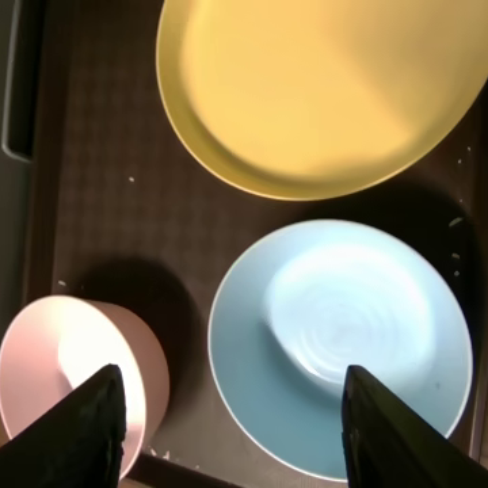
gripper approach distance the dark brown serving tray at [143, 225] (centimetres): 20.1
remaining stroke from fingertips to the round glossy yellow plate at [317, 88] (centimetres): 18.9
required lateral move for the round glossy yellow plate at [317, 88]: right
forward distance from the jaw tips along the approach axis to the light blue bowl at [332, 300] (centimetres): 13.6
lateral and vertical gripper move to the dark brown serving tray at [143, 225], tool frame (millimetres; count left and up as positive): (+58, -41)
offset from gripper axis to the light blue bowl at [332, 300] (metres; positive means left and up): (-0.057, -0.058)
